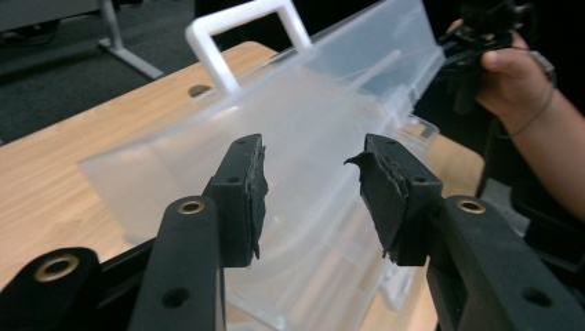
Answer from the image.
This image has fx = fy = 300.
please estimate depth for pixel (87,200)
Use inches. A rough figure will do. Close to 15 inches.
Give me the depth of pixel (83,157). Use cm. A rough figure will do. Estimated at 43 centimetres.
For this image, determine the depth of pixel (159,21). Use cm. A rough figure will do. I'd say 210 centimetres.
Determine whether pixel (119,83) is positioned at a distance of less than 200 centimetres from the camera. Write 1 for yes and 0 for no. 1
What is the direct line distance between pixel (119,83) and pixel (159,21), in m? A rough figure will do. It's about 0.78 metres.
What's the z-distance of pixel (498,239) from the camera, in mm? Estimated at 63 millimetres.
